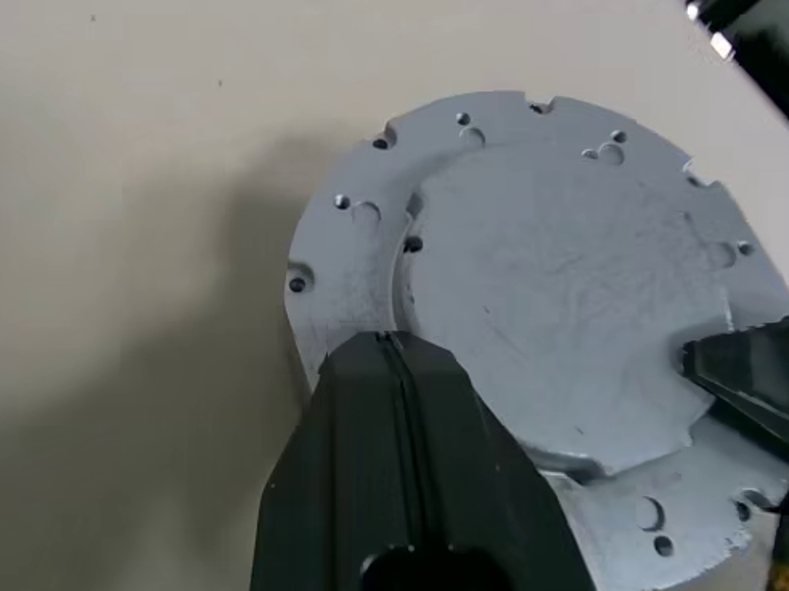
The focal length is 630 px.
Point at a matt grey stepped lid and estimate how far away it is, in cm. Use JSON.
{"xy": [568, 283], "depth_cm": 11.2}
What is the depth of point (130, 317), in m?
0.126
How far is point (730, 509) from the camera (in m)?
0.105
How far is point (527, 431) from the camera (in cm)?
9.8
